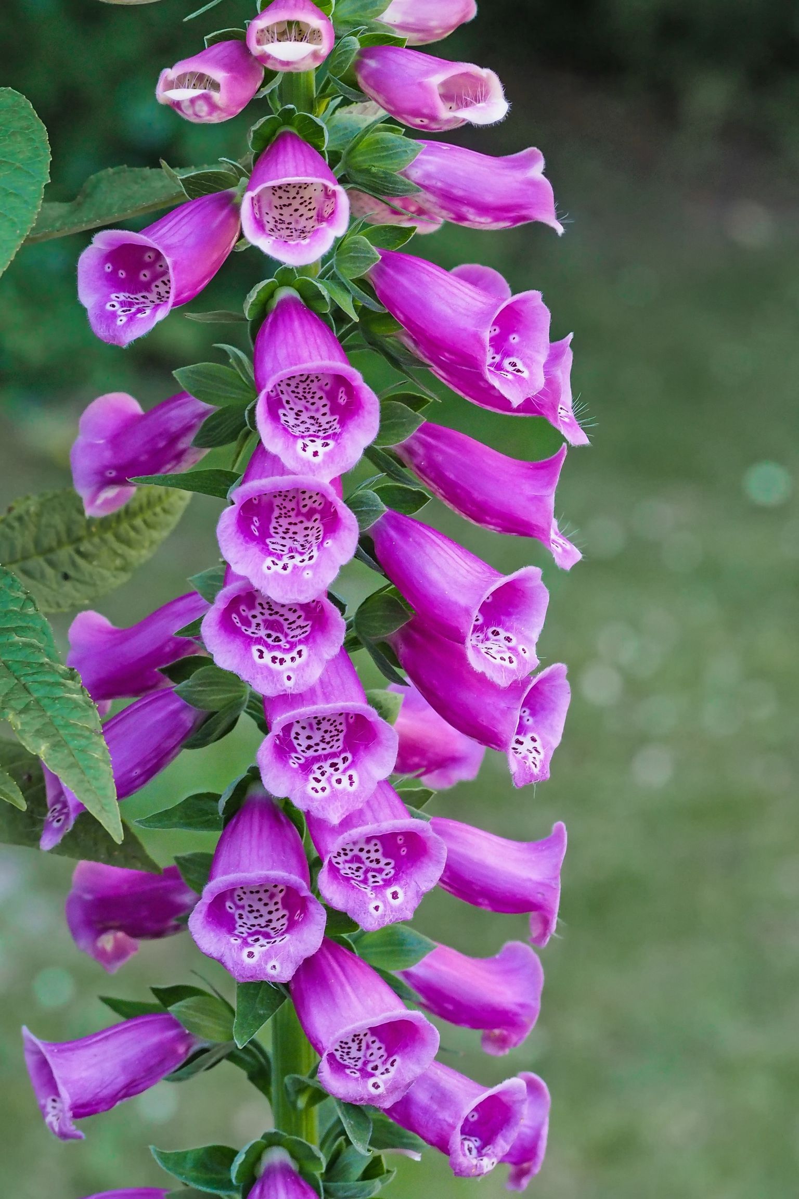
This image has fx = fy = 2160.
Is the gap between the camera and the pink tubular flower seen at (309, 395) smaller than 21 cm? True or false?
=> False
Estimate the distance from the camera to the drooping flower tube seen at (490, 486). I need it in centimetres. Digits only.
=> 54.0
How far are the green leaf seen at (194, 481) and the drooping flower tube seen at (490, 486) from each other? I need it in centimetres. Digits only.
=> 7.6
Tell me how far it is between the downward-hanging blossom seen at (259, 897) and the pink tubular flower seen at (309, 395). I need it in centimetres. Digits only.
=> 11.8
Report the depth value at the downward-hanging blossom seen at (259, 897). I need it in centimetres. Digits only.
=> 50.7
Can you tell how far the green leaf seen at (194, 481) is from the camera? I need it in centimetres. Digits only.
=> 51.3
